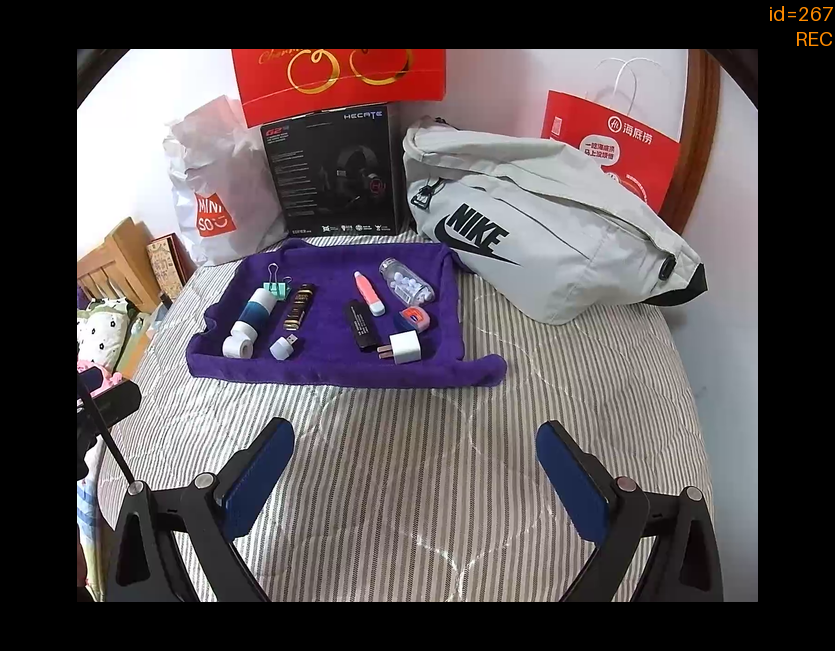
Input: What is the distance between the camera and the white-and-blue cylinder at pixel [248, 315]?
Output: Around 31.2 centimetres
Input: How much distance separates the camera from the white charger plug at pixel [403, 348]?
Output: Around 28.4 centimetres
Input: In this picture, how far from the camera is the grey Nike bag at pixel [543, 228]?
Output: Around 27.2 centimetres
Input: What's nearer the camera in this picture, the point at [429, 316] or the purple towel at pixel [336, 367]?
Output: The purple towel at pixel [336, 367]
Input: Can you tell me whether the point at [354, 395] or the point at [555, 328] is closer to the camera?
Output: The point at [354, 395]
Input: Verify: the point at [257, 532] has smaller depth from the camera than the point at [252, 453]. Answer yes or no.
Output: No
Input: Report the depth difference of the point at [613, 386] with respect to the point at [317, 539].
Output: Around 8.9 centimetres
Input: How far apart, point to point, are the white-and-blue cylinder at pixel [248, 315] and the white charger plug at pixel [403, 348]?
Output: Around 20.4 centimetres
